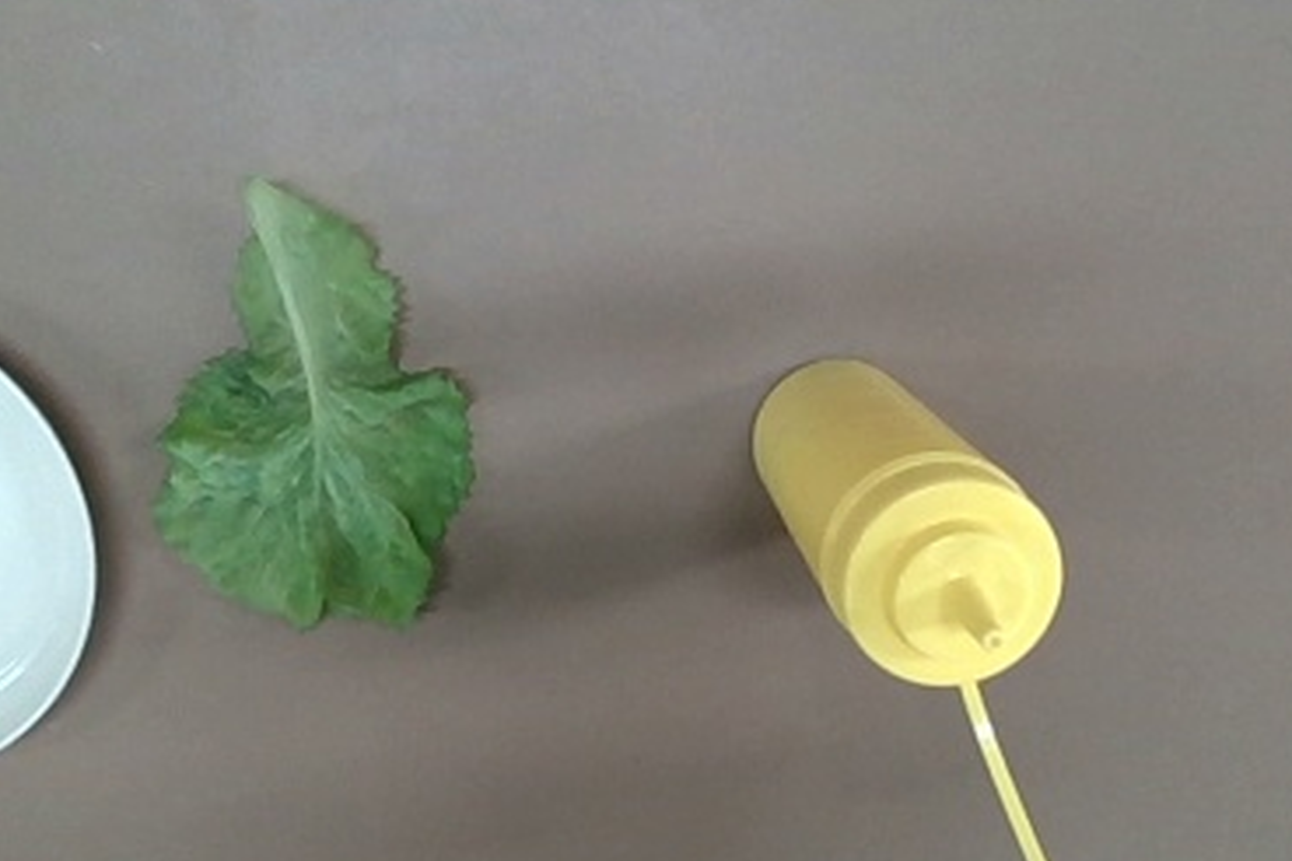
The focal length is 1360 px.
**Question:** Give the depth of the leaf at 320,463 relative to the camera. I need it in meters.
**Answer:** About 0.51 meters.

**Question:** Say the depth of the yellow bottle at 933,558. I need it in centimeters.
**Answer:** Roughly 36 centimeters from the viewpoint.

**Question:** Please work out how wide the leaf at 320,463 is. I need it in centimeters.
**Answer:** About 11 centimeters, judging by the image.

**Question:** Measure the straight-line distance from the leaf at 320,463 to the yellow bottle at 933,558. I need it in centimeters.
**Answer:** Just about 24 centimeters.

